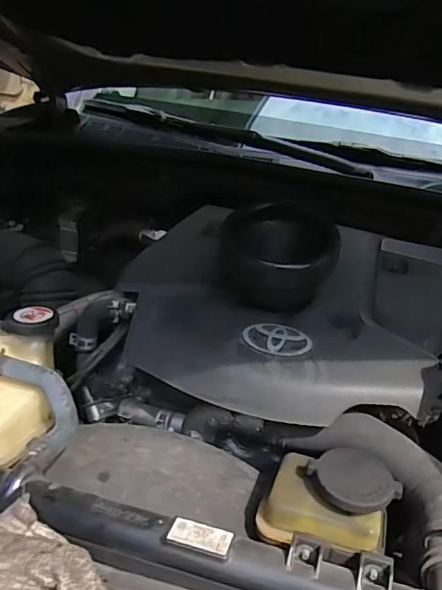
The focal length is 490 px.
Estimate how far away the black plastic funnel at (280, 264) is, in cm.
56.1
